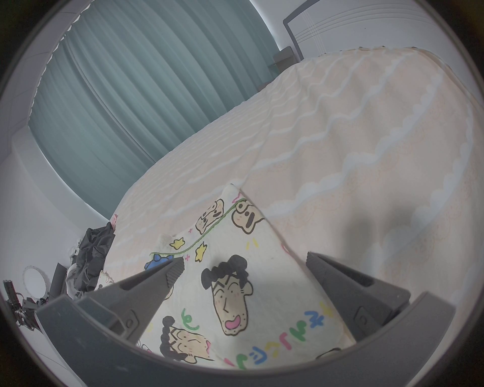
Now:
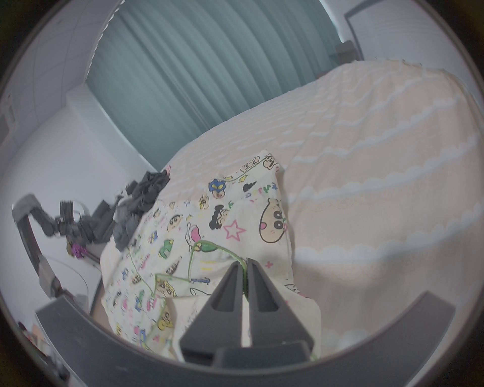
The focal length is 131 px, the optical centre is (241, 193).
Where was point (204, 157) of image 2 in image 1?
[148, 201]
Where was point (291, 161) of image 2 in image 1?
[296, 192]
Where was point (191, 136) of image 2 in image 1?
[138, 173]
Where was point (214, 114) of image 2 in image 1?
[158, 146]
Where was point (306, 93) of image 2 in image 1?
[256, 103]
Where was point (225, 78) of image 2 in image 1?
[166, 104]
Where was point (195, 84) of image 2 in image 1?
[134, 114]
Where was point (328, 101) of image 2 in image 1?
[292, 101]
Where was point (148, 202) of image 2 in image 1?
[93, 275]
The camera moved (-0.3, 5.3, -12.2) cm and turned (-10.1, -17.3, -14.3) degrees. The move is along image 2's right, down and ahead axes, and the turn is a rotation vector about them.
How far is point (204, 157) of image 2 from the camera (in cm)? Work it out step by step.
In image 1: (148, 201)
Lens distortion: too large to triangulate
Estimated depth ~ 58.6 cm
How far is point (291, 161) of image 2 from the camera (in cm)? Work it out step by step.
In image 1: (296, 192)
Lens distortion: small
Corrected for the turn = (296, 192) rotated by (10.1, 17.3, 14.3) degrees = (353, 188)
Disparity in x = 353 - 291 = 62 px
Pixels from centre = 353 - 241 = 112 px
Depth = (focal length * move right - pixels from centre * move ahead) / disparity = (131 * (-0.3) - 112 * (-12.2)) / 62 = (-39.3 - (-1366.4)) / 62 = 1327.1 / 62 = 21.4 cm
